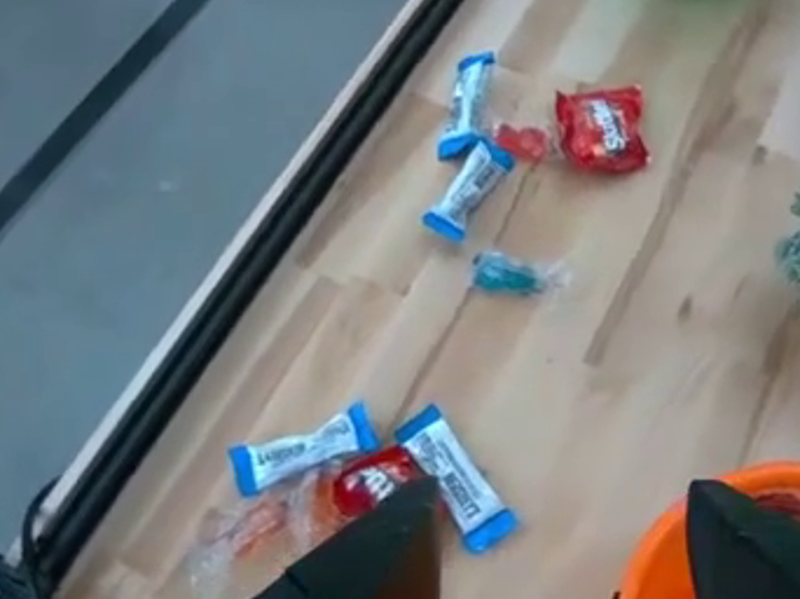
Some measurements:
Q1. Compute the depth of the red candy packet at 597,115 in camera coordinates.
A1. 56.7 cm

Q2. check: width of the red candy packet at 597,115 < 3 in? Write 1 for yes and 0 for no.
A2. 1

